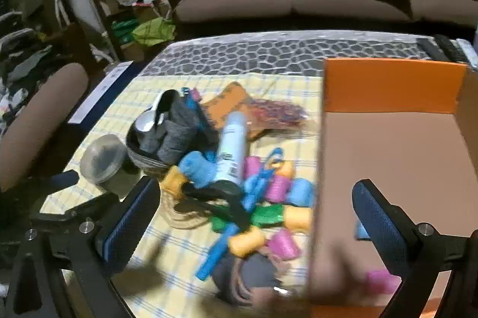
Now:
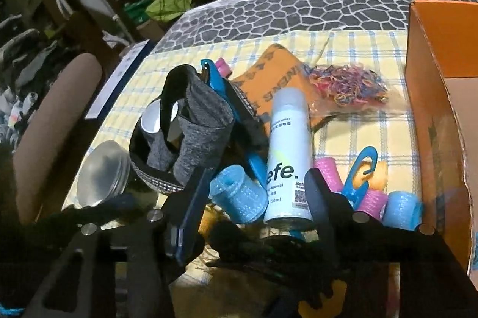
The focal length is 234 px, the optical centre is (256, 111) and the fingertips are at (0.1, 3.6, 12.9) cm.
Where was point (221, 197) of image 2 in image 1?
[186, 168]
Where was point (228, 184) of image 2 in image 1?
[191, 161]
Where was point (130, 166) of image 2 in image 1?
[125, 153]
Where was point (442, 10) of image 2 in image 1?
[348, 65]
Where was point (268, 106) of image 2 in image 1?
[223, 123]
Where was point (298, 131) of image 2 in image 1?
[238, 136]
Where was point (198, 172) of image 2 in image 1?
[173, 152]
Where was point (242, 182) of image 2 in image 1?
[199, 161]
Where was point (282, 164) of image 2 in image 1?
[225, 153]
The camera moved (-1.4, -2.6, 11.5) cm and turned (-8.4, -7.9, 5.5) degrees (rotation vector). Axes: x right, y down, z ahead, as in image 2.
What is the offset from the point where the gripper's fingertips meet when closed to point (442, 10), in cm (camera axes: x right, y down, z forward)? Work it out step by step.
In image 1: (348, 65)
Lens distortion: too large to triangulate
Depth ~ 14.5 cm
Right of the camera ~ 16.7 cm
Down from the camera ~ -9.1 cm
From the fingertips = (right, down, depth) - fingertips = (16.7, -9.1, 14.5) - (0.1, 3.6, 12.9) = (16.6, -12.7, 1.6) cm
Would closing now pinch that exact spot? no
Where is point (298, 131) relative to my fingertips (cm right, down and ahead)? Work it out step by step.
In image 1: (238, 136)
Lens distortion: small
Without the rotation = (238, 136) rotated by (8.4, 7.9, -5.5) degrees = (271, 102)
Parallax in y = 102 - 131 = -29 px
Pixels from centre = 102 - 111 = -9 px
Depth = (focal length * move down - pixels from centre * move ahead) / parallax = (234 * (-2.6) - (-9) * 11.5) / (-29) = (-608.4 - (-103.5)) / (-29) = -504.9 / (-29) = 17.4 cm
Right of the camera = (x - centre x) * depth / focal length = (298 - 256) * 17.4 / 234 = 3.1 cm
Down from the camera = (y - centre y) * depth / focal length = (131 - 111) * 17.4 / 234 = 1.5 cm
From the fingertips = (right, down, depth) - fingertips = (3.1, 1.5, 17.4) - (0.1, 3.6, 12.9) = (3.0, -2.1, 4.5) cm
Would closing now pinch that exact spot? no
